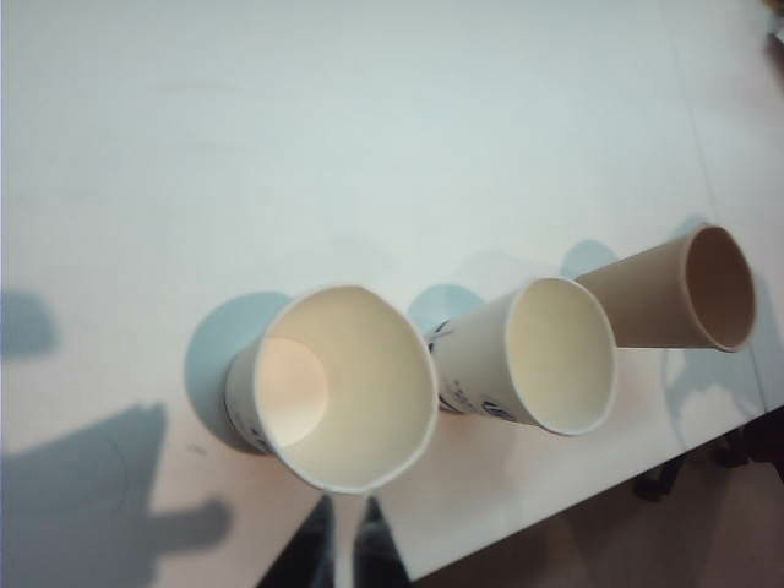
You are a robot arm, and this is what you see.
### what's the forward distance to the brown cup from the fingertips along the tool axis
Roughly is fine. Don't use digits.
Twenty centimetres.

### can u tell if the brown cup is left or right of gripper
Right.

